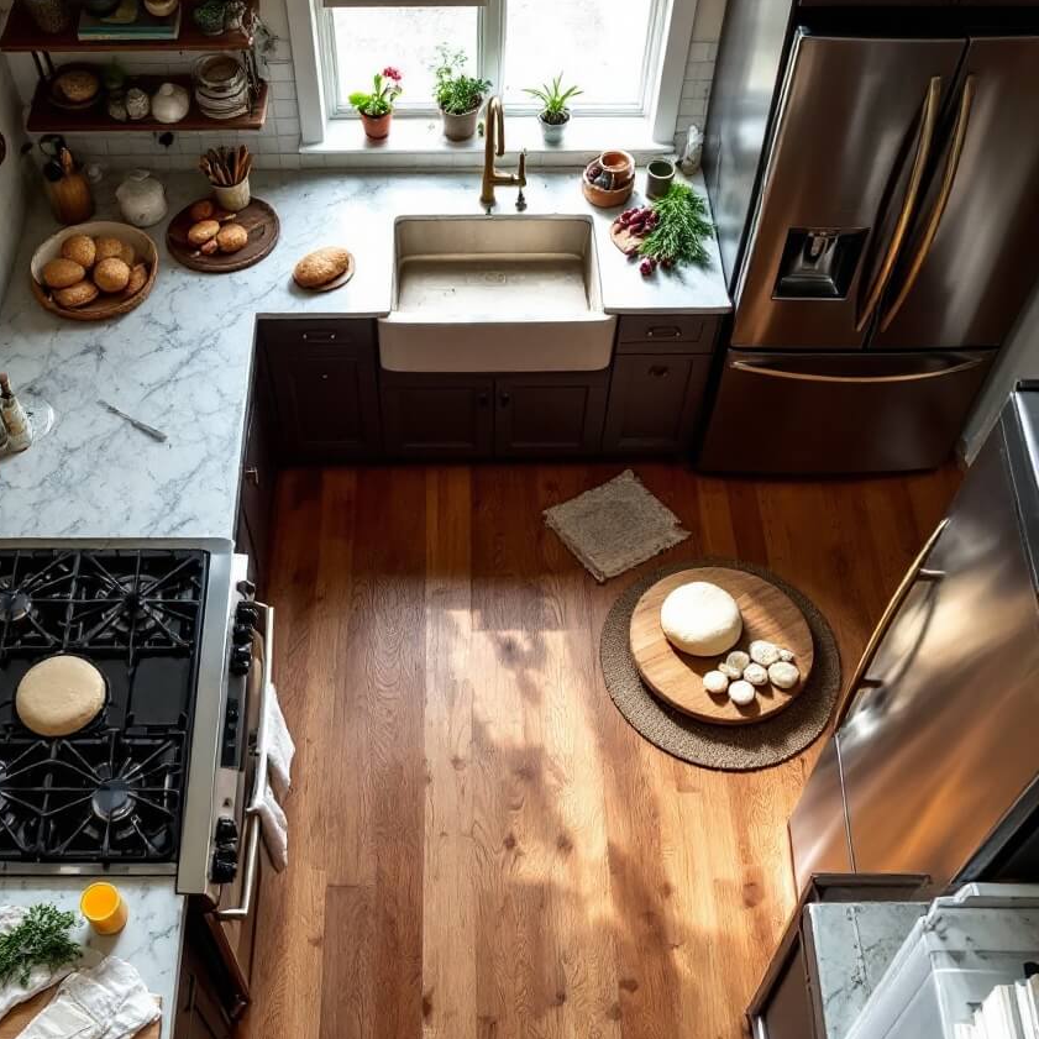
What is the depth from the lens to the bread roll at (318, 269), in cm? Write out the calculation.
Edge pixels: (292, 280), (350, 257)
Actual size parallel to the image plane: about 20.4 cm
Apparent size = sqrt((350 - 292)^2 + (280 - 257)^2) = 62 px
Focal length: about 1210 px
Distance from the camera = focal length * actual size / apparent size = 1210 * 20.4 / 62 = 398.1 cm
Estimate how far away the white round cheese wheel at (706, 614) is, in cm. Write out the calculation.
Edge pixels: (659, 619), (742, 619)
Actual size parallel to the image plane: about 26.5 cm
Apparent size = 742 - 659 = 83 px
Distance from the camera = focal length * actual size / apparent size = 1210 * 26.5 / 83 = 386.3 cm
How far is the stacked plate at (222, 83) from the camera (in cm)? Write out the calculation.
Edge pixels: (222, 54), (222, 121)
Actual size parallel to the image plane: about 21.5 cm
Apparent size = 121 - 54 = 67 px
Distance from the camera = focal length * actual size / apparent size = 1210 * 21.5 / 67 = 388.3 cm
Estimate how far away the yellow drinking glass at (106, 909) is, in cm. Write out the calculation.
Edge pixels: (103, 882), (103, 936)
Actual size parallel to the image plane: about 11.8 cm
Apparent size = 936 - 882 = 54 px
Distance from the camera = focal length * actual size / apparent size = 1210 * 11.8 / 54 = 264.4 cm
